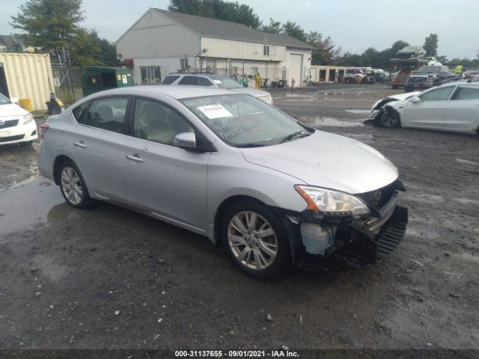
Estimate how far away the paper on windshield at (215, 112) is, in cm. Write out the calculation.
Edges: (197, 107), (233, 115)
True size ≈ 38.7 cm
Size in the image = √((233 - 197)² + (115 - 107)²) = 37 px
Focal length ≈ 350 px
Distance from the camera = focal length × true size / size in the image = 350 × 38.7 / 37 = 366.1 cm
